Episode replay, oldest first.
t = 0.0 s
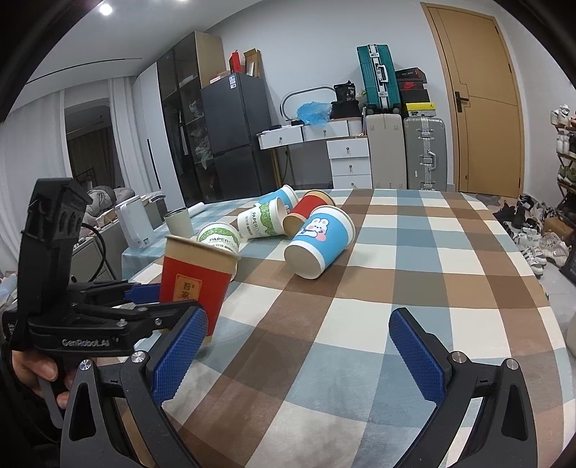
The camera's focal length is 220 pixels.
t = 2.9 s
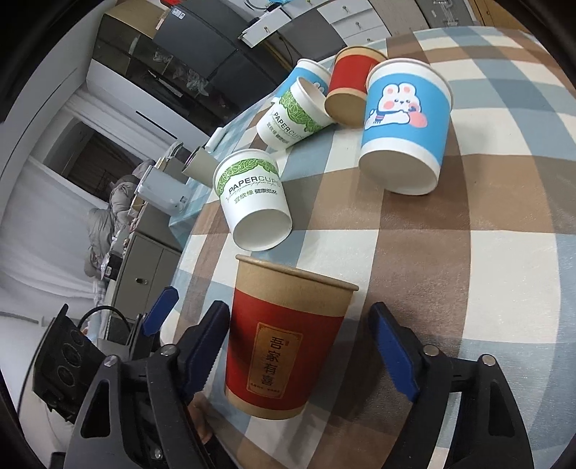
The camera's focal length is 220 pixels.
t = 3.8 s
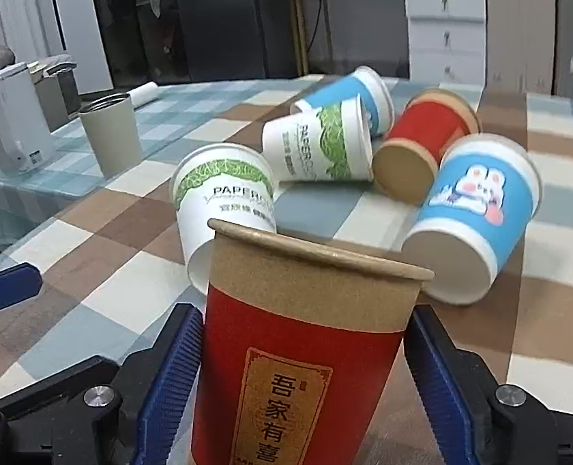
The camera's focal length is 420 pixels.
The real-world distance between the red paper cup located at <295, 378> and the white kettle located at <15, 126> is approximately 2.9 feet.
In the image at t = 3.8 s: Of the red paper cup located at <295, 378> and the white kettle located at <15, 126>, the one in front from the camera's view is the red paper cup.
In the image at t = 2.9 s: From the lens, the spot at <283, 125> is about 0.8 feet away.
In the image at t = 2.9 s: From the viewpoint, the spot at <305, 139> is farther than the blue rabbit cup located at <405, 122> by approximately 0.5 feet.
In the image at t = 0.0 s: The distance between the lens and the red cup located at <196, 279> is 0.5 feet.
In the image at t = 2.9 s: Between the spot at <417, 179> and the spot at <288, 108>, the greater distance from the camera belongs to the spot at <288, 108>.
